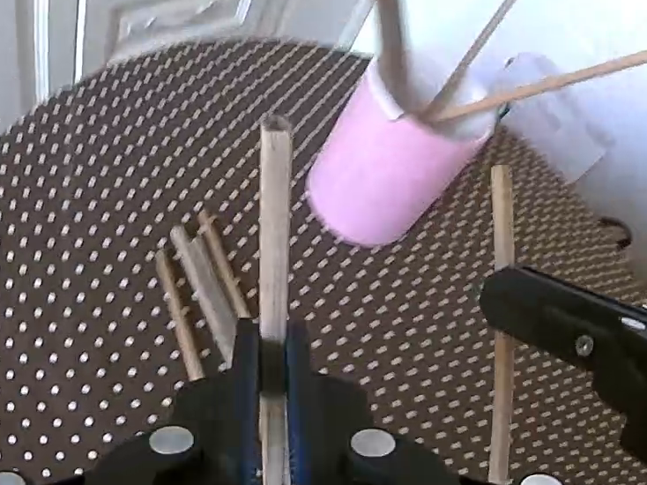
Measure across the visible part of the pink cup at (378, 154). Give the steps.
Physical size ≈ 7.5 cm
Endpoints: (332, 130), (444, 190)
Apparent size = √((444 − 332)² + (190 − 130)²) = 127 px
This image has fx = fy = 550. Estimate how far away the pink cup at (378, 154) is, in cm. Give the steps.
Distance = focal length × physical size / apparent size = 550 × 7.5 / 127 = 32.5 cm
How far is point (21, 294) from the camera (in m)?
0.268
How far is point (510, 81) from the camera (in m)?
0.975
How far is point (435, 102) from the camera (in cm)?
31.7
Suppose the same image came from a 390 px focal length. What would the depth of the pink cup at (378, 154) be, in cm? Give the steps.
Distance = focal length × physical size / apparent size = 390 × 7.5 / 127 = 23.0 cm
